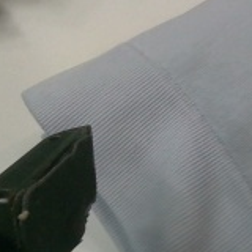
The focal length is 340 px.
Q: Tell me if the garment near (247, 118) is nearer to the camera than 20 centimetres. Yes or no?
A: yes
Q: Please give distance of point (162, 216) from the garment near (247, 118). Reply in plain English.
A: A straight line from point (162, 216) to the garment near (247, 118) would be 5.3 centimetres long.
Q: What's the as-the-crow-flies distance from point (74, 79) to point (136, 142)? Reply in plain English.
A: Point (136, 142) lies at a distance from point (74, 79) of about 4.3 centimetres.
